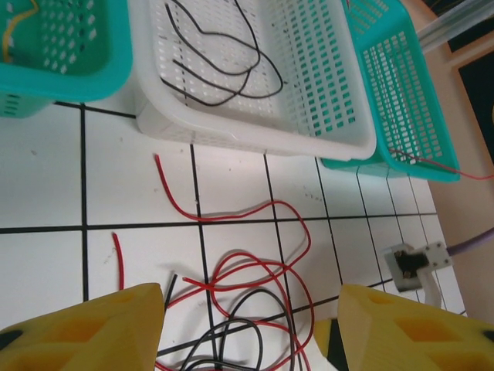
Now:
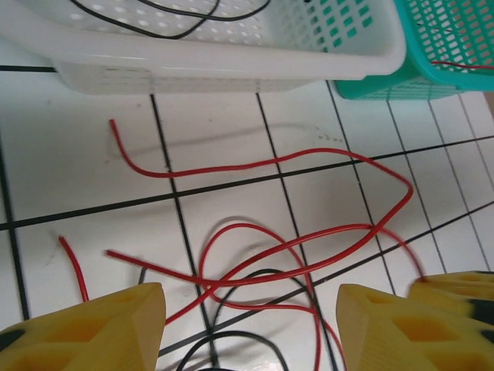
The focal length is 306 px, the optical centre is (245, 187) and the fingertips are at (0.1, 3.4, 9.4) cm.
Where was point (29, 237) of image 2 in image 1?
[95, 238]
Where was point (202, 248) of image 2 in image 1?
[215, 268]
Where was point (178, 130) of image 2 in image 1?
[207, 174]
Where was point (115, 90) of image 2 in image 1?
[171, 138]
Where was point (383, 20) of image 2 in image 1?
[362, 121]
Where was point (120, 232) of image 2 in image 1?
[158, 246]
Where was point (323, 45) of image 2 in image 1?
[318, 128]
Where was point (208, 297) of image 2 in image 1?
[215, 308]
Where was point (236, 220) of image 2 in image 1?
[241, 250]
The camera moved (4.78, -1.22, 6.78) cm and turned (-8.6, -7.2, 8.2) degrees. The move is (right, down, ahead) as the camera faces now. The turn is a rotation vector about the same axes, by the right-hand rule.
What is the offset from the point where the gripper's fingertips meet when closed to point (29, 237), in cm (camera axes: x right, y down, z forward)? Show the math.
Same point in image 1: (95, 238)
Lens distortion: small
With the camera's turn undone = (95, 238) rotated by (8.6, 7.2, -8.2) degrees = (147, 207)
Shift in x = 147 - 29 = 118 px
Pixels from centre = 147 - 245 = -98 px
Depth = (focal length · move right - pixels from centre · move ahead) / shift = (306 · 4.78 - (-98) · 6.78) / 118 = (1462.68 - (-664.44)) / 118 = 2127.12 / 118 = 18.0 cm
Right of the camera = (x - centre x) · depth / focal length = (29 - 245) · 18.0 / 306 = -12.7 cm
Down from the camera = (y - centre y) · depth / focal length = (237 - 187) · 18.0 / 306 = 2.9 cm
From the fingertips = (right, down, depth) - fingertips = (-12.7, 2.9, 18.0) - (0.1, 3.4, 9.4) = (-12.8, -0.5, 8.6) cm
Would closing now pinch that exact spot? no
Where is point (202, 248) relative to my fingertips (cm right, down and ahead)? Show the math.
Same point in image 1: (215, 268)
Lens distortion: small
With the camera's turn undone = (215, 268) rotated by (8.6, 7.2, -8.2) degrees = (262, 221)
Shift in x = 262 - 202 = 60 px
Pixels from centre = 262 - 245 = 17 px
Depth = (focal length · move right - pixels from centre · move ahead) / shift = (306 · 4.78 - 17 · 6.78) / 60 = (1462.68 - 115.26) / 60 = 1347.42 / 60 = 22.5 cm
Right of the camera = (x - centre x) · depth / focal length = (202 - 245) · 22.5 / 306 = -3.2 cm
Down from the camera = (y - centre y) · depth / focal length = (248 - 187) · 22.5 / 306 = 4.5 cm
From the fingertips = (right, down, depth) - fingertips = (-3.2, 4.5, 22.5) - (0.1, 3.4, 9.4) = (-3.3, 1.1, 13.1) cm
Would closing now pinch that exact spot? no
